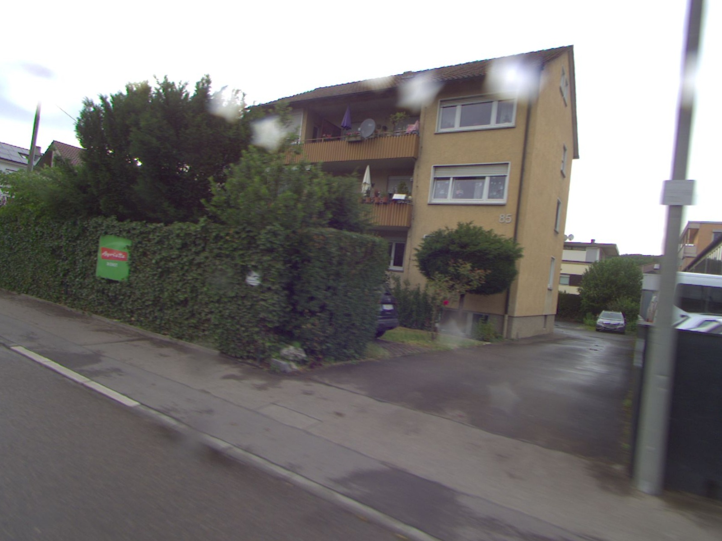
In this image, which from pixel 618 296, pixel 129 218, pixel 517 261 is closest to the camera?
pixel 129 218

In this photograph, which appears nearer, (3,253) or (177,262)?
(177,262)

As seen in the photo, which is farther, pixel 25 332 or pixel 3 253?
pixel 3 253

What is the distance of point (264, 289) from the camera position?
6.37 meters

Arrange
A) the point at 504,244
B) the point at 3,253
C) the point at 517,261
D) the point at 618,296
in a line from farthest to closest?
the point at 618,296 > the point at 517,261 > the point at 504,244 > the point at 3,253

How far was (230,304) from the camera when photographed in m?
6.69

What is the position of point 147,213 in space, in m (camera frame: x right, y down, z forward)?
(-4.49, -1.15, 9.37)

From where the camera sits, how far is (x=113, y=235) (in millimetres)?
8712

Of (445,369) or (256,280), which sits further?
(445,369)

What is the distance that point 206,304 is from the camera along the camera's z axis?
701 cm

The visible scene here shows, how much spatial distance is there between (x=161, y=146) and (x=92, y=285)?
10.6 ft

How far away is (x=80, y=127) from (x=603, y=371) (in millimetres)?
12625

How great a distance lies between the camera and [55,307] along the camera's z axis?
379 inches

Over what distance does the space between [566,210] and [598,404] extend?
63.6 feet

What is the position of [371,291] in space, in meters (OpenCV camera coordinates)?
(0.18, 0.34, 7.71)

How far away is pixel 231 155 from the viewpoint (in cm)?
836

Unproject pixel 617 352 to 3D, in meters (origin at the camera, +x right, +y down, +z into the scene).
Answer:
(9.77, 3.00, 16.91)

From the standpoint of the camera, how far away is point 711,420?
140 inches

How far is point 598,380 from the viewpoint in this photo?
29.8 ft

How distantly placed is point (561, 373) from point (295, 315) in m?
6.06

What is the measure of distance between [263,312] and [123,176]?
15.7 feet

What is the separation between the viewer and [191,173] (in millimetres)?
8178

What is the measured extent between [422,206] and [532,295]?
5.74 metres
